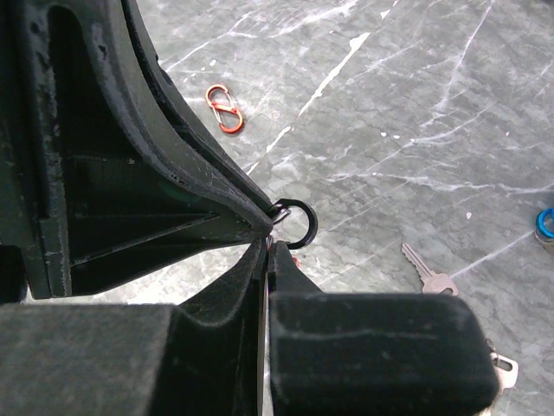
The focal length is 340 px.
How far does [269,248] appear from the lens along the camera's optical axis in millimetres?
143

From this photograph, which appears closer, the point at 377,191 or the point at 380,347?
the point at 380,347

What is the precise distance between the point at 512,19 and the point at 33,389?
38.4cm

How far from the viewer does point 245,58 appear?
320 millimetres

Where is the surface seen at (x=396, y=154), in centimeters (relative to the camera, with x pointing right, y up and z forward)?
(9.3, 4.2, 28.2)

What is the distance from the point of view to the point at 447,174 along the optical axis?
27.3 cm

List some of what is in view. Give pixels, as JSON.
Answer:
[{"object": "keyring", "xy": [299, 221]}]

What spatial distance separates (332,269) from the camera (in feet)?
0.89

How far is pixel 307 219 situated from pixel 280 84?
0.13m

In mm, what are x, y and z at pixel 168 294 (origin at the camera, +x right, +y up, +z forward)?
(-97, -75, 286)

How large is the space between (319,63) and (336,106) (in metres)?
0.04

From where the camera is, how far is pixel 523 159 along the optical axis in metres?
0.27

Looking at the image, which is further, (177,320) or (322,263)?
(322,263)

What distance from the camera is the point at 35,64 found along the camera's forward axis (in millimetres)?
63

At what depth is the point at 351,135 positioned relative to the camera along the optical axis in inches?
11.44

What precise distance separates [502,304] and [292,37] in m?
0.28

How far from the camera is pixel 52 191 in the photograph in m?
0.08
